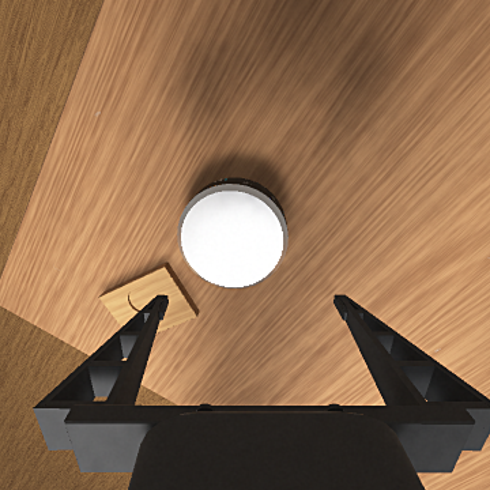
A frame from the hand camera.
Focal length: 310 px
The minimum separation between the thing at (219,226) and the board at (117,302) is 2.9cm.
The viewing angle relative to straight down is 22°.
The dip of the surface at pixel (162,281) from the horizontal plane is 1°.
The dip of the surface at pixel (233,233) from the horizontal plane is 0°.
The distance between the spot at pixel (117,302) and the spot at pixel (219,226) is 13.8cm.
